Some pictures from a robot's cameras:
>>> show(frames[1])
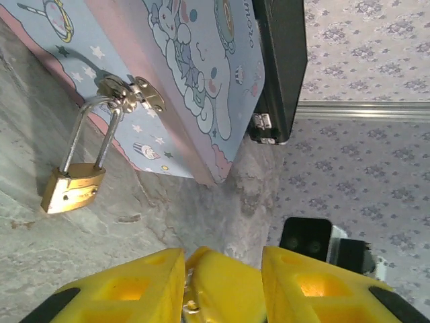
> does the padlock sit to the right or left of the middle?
left
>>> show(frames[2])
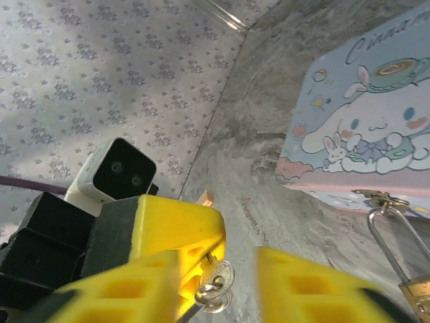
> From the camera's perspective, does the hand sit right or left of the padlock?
left
